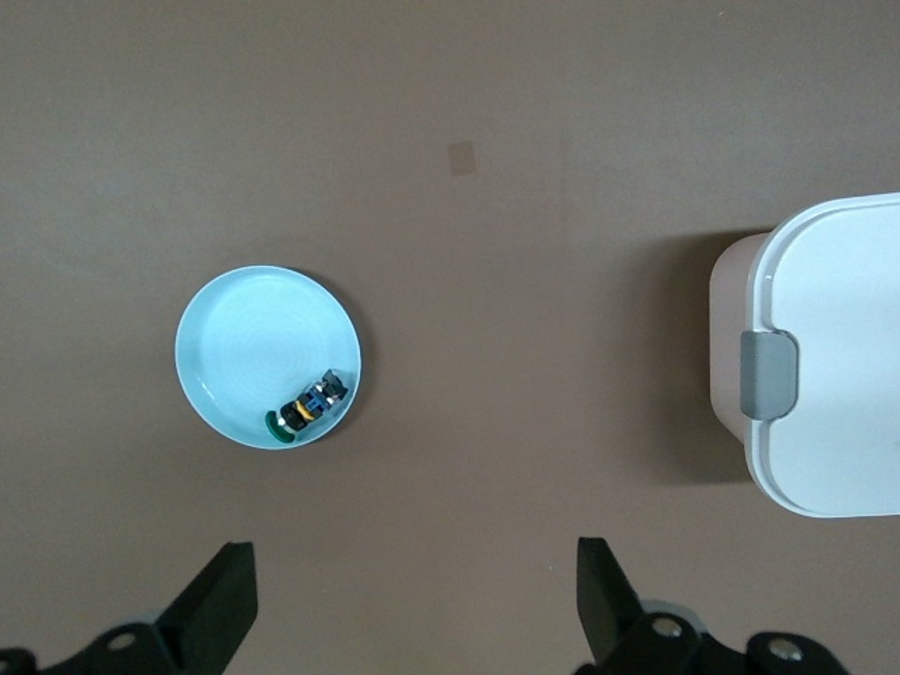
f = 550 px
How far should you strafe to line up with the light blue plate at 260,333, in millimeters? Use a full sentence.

Compared with the fingertips, the light blue plate at 260,333 sits off to the side by 185 millimeters to the left.

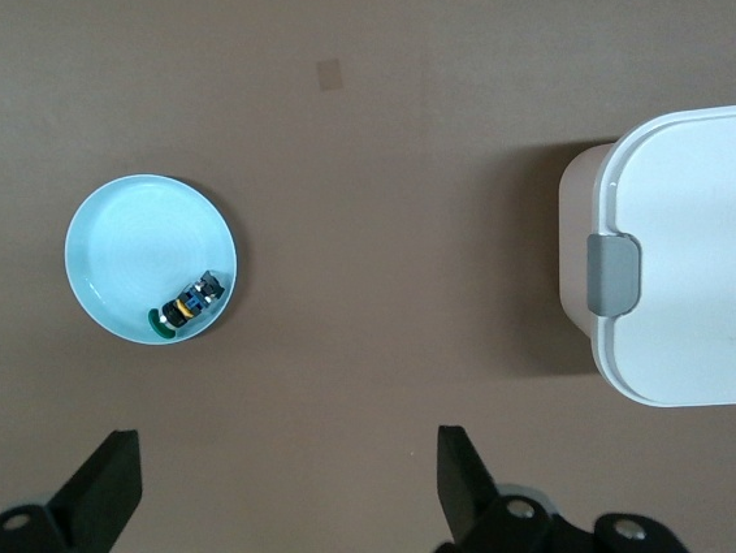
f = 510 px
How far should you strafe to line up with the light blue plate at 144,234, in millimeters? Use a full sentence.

Compared with the fingertips, the light blue plate at 144,234 sits off to the side by 185 millimeters to the left.

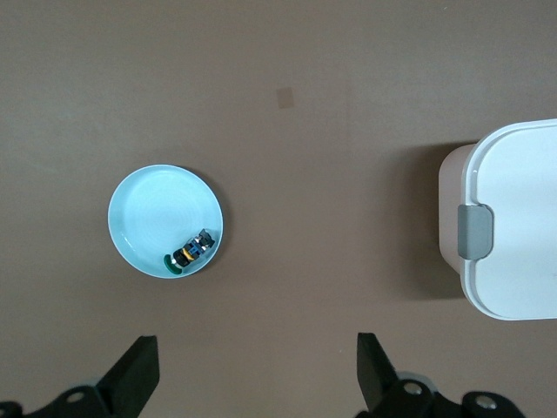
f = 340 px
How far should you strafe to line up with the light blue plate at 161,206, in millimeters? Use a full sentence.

Compared with the fingertips, the light blue plate at 161,206 sits off to the side by 185 millimeters to the left.

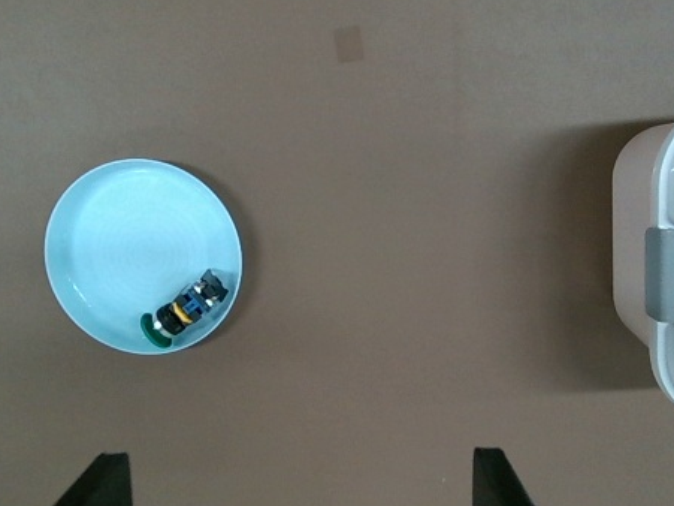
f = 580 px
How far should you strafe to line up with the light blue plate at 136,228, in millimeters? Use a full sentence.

Compared with the fingertips, the light blue plate at 136,228 sits off to the side by 185 millimeters to the left.

